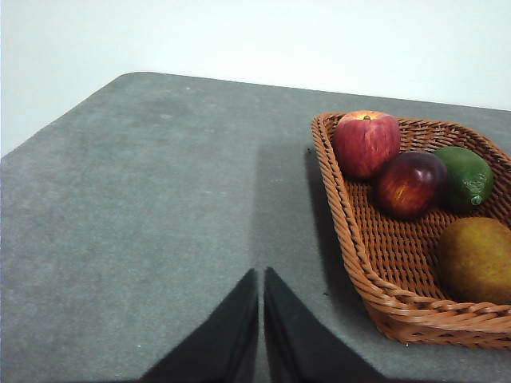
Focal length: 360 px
For the fingertips to be even with the dark red-purple fruit at (411, 184), the arm must advance 7.6 in.
The horizontal offset in the image from the tool tip to the dark red-purple fruit at (411, 184) is 5.1 in right.
The arm's lateral step to align the jaws with the green lime-like fruit at (464, 175) is 7.4 in right.
The distance separating the red apple from the fingertips is 10.7 in.
The forward distance from the fingertips along the approach axis to the green lime-like fruit at (464, 175) is 8.6 in.
